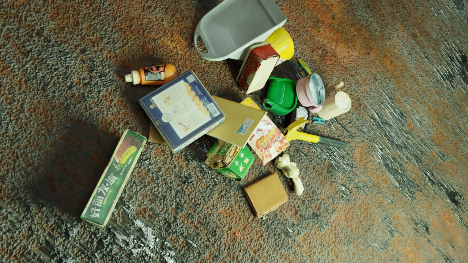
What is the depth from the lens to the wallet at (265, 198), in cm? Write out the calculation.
Edge pixels: (250, 203), (283, 187)
Physical size across the line of sight ≈ 11.8 cm
Size in the image = √((283 − 250)² + (203 − 187)²) = 37 px
Focal length ≈ 340 px
Depth = focal length × physical size / size in the image = 340 × 11.8 / 37 = 108.4 cm
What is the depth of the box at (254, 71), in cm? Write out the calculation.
Edge pixels: (270, 44), (245, 93)
Physical size across the line of sight ≈ 17.7 cm
Size in the image = √((270 − 245)² + (93 − 44)²) = 55 px
Depth = focal length × physical size / size in the image = 340 × 17.7 / 55 = 109.4 cm
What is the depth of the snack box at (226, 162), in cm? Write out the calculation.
Edge pixels: (211, 147), (249, 169)
Physical size across the line of sight ≈ 13.2 cm
Size in the image = √((249 − 211)² + (169 − 147)²) = 44 px
Depth = focal length × physical size / size in the image = 340 × 13.2 / 44 = 102.0 cm
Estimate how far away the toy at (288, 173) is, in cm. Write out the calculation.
Edge pixels: (276, 157), (302, 193)
Physical size across the line of sight ≈ 14.8 cm
Size in the image = √((302 − 276)² + (193 − 157)²) = 44 px
Depth = focal length × physical size / size in the image = 340 × 14.8 / 44 = 114.4 cm
